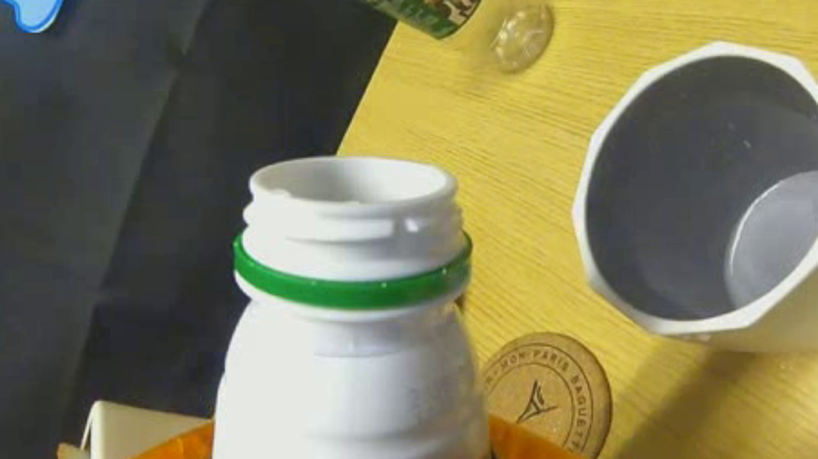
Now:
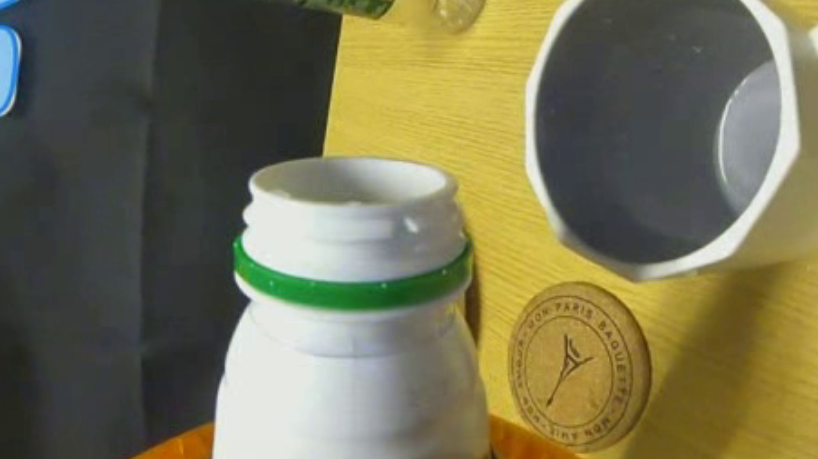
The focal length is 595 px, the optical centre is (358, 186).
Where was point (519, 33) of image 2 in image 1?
[571, 90]
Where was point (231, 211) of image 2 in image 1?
[233, 198]
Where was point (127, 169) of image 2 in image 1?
[139, 120]
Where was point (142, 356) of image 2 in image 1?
[92, 304]
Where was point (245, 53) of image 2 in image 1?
[289, 38]
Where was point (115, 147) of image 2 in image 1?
[134, 96]
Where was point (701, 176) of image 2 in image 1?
[714, 260]
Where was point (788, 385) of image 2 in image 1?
out of view
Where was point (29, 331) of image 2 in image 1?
out of view
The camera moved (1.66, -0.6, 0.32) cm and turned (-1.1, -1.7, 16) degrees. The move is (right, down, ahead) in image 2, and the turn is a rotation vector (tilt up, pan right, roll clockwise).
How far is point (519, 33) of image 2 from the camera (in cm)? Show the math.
In image 1: (571, 90)
Lens distortion: too large to triangulate
Depth ~ 30.5 cm
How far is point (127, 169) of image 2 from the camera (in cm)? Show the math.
In image 1: (139, 120)
Lens distortion: too large to triangulate
Depth ~ 61.5 cm
